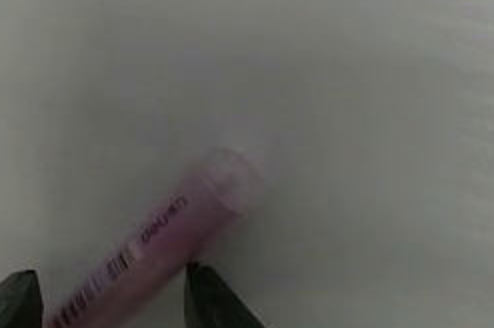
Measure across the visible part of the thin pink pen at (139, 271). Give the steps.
True size ≈ 1.2 cm
Endpoints: (116, 248), (159, 291)
Size in the image = √((159 - 116)² + (291 - 248)²) = 61 px
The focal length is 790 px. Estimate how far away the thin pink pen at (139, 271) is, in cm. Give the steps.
Distance = focal length · true size / size in the image = 790 · 1.2 / 61 = 15.5 cm
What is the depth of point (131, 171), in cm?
15.1
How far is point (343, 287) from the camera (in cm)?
14.2
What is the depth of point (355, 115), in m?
0.136
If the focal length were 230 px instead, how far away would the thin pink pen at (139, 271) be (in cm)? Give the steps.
Distance = focal length · true size / size in the image = 230 · 1.2 / 61 = 4.5 cm
